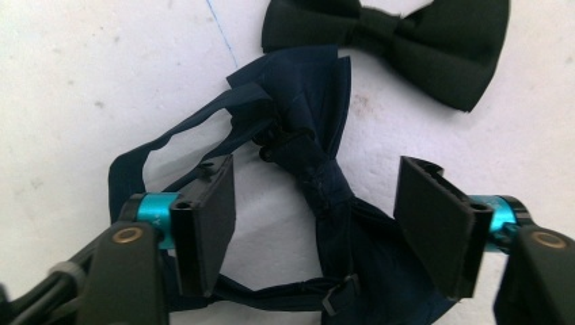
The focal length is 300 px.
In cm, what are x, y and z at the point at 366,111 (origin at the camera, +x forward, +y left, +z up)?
(13.1, -3.5, 2.3)

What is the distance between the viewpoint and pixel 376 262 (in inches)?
3.56

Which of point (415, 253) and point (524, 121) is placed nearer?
point (415, 253)

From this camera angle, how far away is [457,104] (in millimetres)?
125

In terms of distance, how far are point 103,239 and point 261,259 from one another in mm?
68

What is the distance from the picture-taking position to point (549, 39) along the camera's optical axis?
0.14 meters

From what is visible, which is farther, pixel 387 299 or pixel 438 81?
pixel 438 81

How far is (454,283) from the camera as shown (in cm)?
6.7

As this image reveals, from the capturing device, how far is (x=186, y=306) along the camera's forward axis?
9.8 centimetres

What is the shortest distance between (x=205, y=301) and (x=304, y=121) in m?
0.07

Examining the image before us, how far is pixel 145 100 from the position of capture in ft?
0.41

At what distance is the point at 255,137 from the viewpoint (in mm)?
112

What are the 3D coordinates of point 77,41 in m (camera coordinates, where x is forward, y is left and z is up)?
(0.130, 0.093, 0.054)

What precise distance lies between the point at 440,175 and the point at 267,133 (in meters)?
0.06

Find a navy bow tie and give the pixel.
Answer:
[319,176]

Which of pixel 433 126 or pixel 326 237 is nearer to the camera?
pixel 326 237

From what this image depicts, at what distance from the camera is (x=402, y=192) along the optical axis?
93mm

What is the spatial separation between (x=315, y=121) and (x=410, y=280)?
64mm
